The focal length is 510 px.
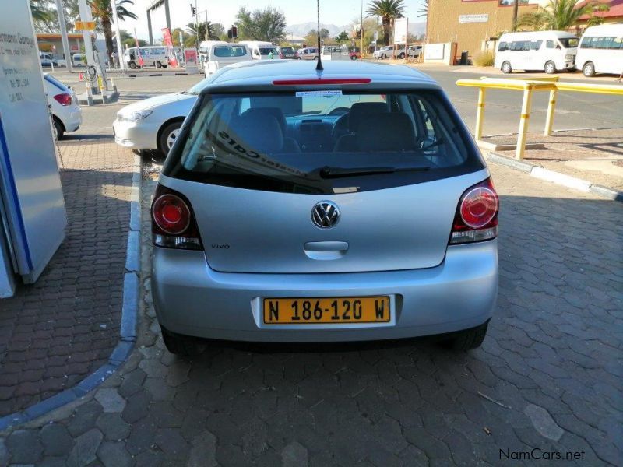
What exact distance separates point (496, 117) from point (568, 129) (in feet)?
7.86

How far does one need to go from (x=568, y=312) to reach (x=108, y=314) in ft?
10.8

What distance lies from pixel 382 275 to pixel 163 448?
51.9 inches

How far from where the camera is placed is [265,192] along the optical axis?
2406mm

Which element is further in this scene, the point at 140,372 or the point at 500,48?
the point at 500,48

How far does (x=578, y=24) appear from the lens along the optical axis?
124 ft

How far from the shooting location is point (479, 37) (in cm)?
5412

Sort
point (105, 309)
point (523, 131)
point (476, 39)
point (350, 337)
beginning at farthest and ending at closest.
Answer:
point (476, 39) > point (523, 131) > point (105, 309) > point (350, 337)

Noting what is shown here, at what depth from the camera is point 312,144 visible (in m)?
2.67

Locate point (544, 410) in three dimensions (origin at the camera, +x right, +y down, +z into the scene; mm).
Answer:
(1209, 919, 2668)

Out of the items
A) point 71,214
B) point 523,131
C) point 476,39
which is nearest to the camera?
point 71,214

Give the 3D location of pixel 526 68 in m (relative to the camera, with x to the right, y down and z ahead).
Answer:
(13.39, -10.29, 31.98)

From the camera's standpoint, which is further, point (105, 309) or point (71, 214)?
point (71, 214)

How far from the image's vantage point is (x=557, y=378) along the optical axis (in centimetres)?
293

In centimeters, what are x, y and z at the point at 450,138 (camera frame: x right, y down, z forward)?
(72, -50, 268)

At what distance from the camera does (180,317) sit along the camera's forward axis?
253cm

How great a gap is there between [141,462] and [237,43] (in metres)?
26.8

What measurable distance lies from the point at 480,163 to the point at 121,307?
269cm

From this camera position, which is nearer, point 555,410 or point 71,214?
point 555,410

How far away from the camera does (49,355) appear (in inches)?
126

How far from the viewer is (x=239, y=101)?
2.88 metres

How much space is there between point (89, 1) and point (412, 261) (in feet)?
182

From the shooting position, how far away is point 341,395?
9.22 ft
